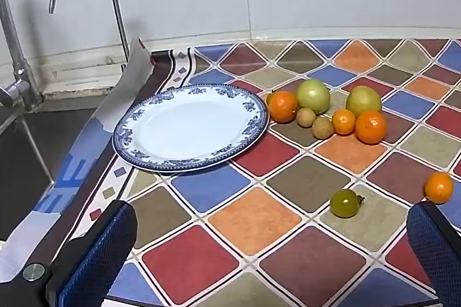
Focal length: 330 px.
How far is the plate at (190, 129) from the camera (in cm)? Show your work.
Real span ≈ 22.0 cm
Edges: (113, 143), (268, 114)
Span in pixels = √((268 - 113)² + (143 - 114)²) = 158 px
Distance = focal length · real span / span in pixels = 330 · 22.0 / 158 = 45.9 cm
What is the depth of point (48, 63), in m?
0.645
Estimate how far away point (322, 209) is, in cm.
31.6
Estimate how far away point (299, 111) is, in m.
0.443
